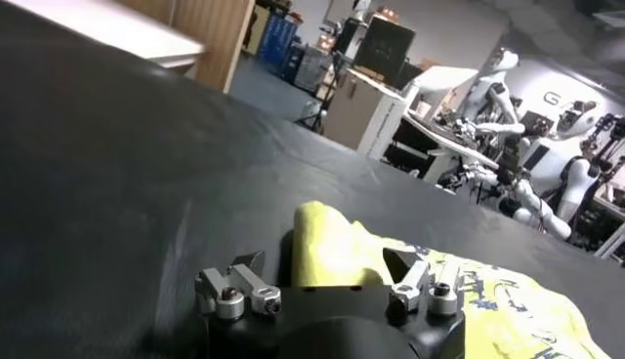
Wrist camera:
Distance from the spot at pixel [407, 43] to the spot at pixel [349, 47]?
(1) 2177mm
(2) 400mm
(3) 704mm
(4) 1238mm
(4)
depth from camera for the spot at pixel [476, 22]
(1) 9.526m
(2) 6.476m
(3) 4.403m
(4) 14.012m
(2)
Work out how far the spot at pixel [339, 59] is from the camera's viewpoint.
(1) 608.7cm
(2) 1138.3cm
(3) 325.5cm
(3)
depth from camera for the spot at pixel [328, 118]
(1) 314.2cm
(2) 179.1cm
(2)
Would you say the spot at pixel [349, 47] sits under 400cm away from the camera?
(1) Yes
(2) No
(1)
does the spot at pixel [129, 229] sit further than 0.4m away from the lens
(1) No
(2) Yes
(1)
